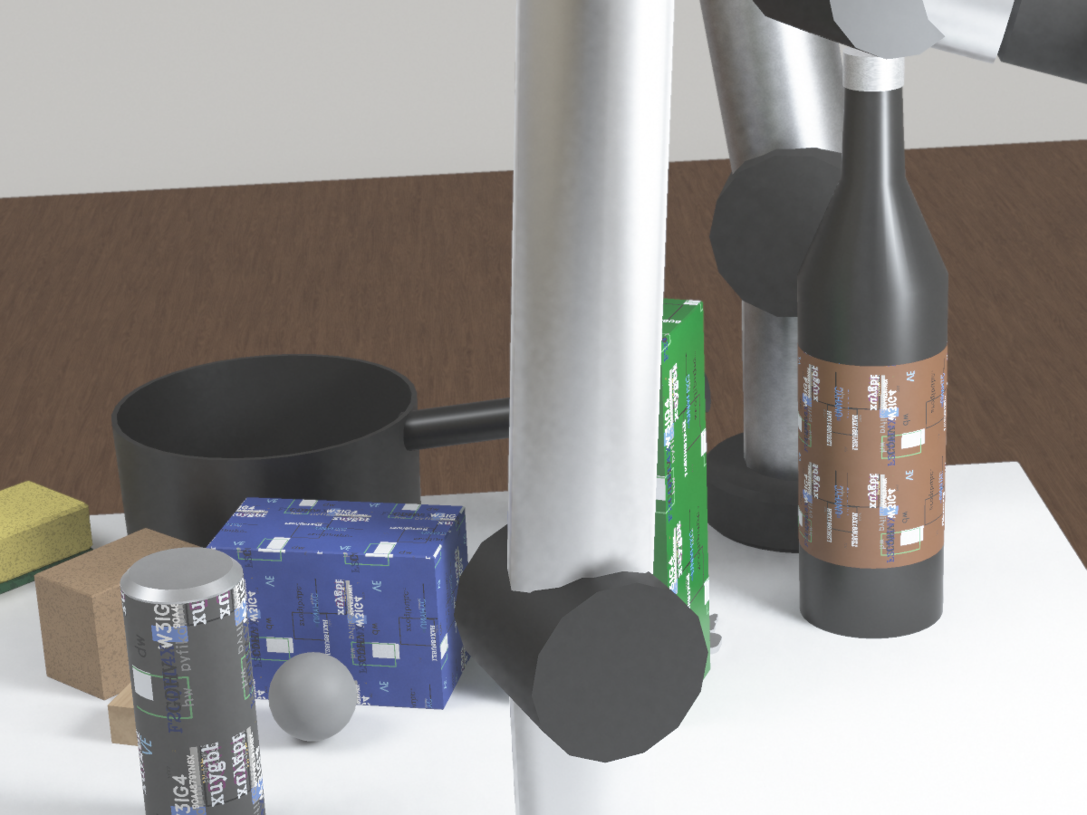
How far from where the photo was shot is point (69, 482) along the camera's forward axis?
13.429 ft

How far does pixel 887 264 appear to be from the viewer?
120.7 cm

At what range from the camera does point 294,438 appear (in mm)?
1459

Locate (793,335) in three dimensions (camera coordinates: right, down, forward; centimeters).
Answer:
(13.8, -4.0, 135.5)

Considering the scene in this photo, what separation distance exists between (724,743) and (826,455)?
166 millimetres

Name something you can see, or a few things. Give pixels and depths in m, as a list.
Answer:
- box [354, 592]: 1.202 m

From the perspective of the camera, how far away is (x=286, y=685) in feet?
3.844

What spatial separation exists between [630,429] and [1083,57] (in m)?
0.280

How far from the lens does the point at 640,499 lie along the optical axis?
0.933m

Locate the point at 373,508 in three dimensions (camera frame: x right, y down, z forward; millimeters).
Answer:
(-86, 51, 1247)

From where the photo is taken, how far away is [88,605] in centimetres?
122.4

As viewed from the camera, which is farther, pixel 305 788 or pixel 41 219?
pixel 41 219

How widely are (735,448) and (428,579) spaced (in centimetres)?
30.3

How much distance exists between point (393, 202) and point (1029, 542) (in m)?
4.355

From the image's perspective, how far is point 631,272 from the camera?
35.31 inches

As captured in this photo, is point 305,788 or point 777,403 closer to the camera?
point 305,788

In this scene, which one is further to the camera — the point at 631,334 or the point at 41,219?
the point at 41,219

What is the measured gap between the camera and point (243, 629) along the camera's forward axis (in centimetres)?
106.4
